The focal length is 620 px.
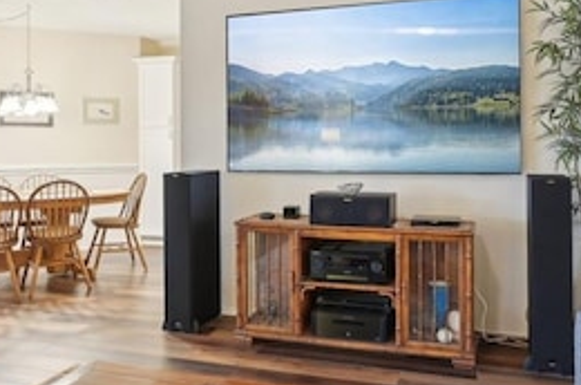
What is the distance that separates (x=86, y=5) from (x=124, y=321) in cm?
287

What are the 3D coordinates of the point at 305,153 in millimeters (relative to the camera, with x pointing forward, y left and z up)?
(3885, -93, 258)

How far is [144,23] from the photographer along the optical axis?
6.27 meters

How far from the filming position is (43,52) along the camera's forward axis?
6749 millimetres

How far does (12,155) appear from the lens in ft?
22.1

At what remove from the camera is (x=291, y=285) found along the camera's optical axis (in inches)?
142

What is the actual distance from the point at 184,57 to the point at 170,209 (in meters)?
1.09

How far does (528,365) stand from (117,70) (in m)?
5.59

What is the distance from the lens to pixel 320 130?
3837 mm

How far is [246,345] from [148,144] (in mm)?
3968

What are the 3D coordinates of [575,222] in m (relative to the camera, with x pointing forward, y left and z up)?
(3.38, -1.54, -0.15)

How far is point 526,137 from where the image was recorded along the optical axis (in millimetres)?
3437

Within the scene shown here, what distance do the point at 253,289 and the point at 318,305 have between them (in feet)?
1.44

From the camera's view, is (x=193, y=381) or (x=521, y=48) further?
(x=521, y=48)

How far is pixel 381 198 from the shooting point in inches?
134

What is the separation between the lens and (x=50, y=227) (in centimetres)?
508

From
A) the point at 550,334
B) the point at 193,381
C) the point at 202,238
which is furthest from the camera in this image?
the point at 202,238

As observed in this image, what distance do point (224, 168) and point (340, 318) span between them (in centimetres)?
128

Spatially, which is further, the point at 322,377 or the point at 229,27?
the point at 229,27

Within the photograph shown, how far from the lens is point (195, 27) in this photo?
4.13 meters

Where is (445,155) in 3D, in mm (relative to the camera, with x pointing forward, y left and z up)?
(3571, -897, 225)

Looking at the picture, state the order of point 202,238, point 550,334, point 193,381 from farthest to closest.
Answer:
point 202,238, point 550,334, point 193,381

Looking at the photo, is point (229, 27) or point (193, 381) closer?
point (193, 381)
